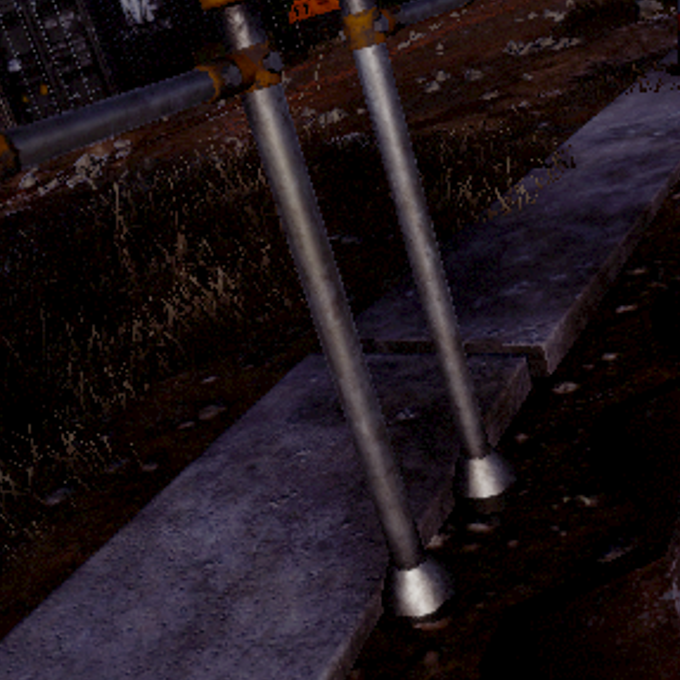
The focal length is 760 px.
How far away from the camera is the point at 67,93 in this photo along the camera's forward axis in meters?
13.0

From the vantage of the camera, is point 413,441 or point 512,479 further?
point 413,441

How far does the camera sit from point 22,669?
49.3 inches

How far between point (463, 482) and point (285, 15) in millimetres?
18100

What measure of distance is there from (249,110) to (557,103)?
377cm

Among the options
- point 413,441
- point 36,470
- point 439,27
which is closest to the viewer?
point 413,441

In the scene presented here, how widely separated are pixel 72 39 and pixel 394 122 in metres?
13.2

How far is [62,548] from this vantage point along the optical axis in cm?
160

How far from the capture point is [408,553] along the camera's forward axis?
1126 mm

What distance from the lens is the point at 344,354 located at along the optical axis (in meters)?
1.00

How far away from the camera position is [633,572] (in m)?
1.08

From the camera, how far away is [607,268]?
2.01 meters

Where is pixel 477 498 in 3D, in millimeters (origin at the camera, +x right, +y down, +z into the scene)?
(237, 264, 1326)

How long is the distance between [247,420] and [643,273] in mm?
1126

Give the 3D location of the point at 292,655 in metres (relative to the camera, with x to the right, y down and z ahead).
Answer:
(-0.06, 0.43, 1.11)

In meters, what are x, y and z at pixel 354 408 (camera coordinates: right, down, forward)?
(0.02, 0.09, 1.03)

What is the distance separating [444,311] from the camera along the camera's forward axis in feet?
3.99

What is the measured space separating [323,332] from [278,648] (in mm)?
471

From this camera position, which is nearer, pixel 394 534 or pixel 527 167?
pixel 394 534

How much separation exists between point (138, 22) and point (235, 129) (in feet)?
23.3

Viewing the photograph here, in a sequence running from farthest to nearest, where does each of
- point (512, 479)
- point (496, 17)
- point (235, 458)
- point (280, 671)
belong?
point (496, 17) > point (235, 458) > point (512, 479) > point (280, 671)

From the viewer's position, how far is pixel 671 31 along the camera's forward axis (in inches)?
205

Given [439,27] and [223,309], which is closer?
[223,309]
